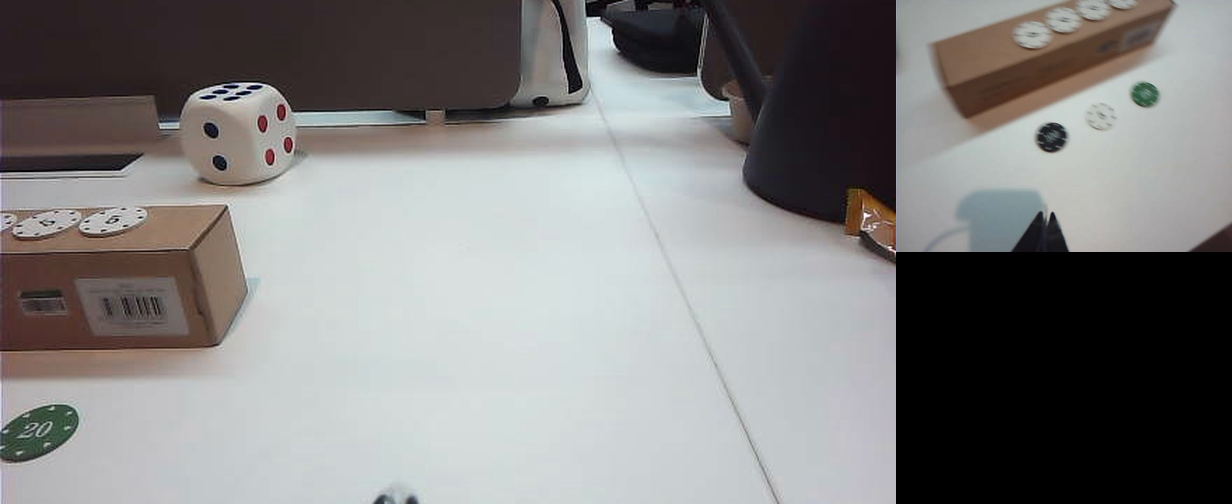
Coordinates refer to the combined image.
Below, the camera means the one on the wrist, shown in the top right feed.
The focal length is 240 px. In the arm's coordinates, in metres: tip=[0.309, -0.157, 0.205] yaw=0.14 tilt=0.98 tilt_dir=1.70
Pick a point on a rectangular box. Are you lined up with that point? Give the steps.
Rectangular box: pixel (1053, 58)
Going straight down, the gripper lands at: (1054, 238)
Offset right in the picture ~ -0.010 m
Offset up in the picture ~ 0.186 m
Picture right, in the arm's axes = (cos(yaw), sin(yaw)) = (cos(0.14), sin(0.14)) = (0.990, 0.140)
Picture up, in the arm's axes = (-sin(yaw), cos(yaw)) = (-0.140, 0.990)
Move = offset right * picture right + offset up * picture up = -0.010 * (0.990, 0.140) + 0.186 * (-0.140, 0.990) = (-0.036, 0.183) m
Target = tip + move = (0.309, -0.157) + (-0.036, 0.183) = (0.273, 0.026) m
Distance to move = sqrt((-0.036)**2 + 0.183**2) = 0.187 m
Lined up (within 0.02 m)? 0.187 >= 0.02, so no
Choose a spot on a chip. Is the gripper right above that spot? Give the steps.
Chip: pixel (1145, 94)
Going straight down, the gripper lands at: (1054, 238)
Offset right in the picture ~ 0.114 m
Offset up in the picture ~ 0.181 m
Picture right, in the arm's axes = (cos(yaw), sin(yaw)) = (cos(0.14), sin(0.14)) = (0.990, 0.140)
Picture up, in the arm's axes = (-sin(yaw), cos(yaw)) = (-0.140, 0.990)
Move = offset right * picture right + offset up * picture up = 0.114 * (0.990, 0.140) + 0.181 * (-0.140, 0.990) = (0.088, 0.195) m
Target = tip + move = (0.309, -0.157) + (0.088, 0.195) = (0.397, 0.038) m
Distance to move = sqrt(0.088**2 + 0.195**2) = 0.214 m
Lined up (within 0.02 m)? 0.214 >= 0.02, so no
